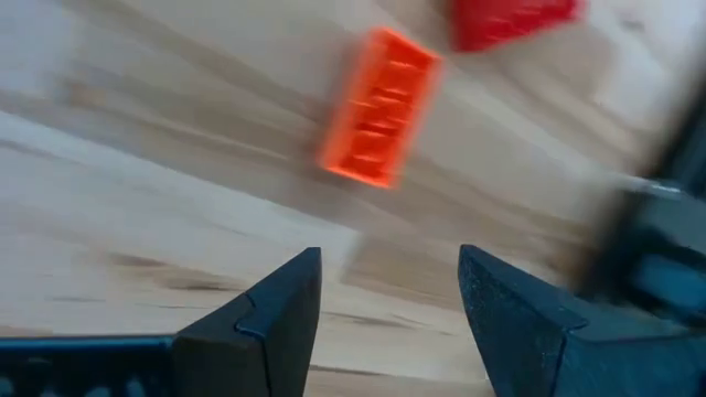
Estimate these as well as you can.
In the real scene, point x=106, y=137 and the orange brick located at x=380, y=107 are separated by 4.5 inches, point to point.
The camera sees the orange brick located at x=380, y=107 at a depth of 6.3 inches.
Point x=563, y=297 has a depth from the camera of 2.8 inches.
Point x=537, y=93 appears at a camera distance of 8.5 inches.
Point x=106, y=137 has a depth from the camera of 5.7 inches.
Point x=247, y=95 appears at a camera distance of 6.3 inches.
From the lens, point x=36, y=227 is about 5.7 inches away.
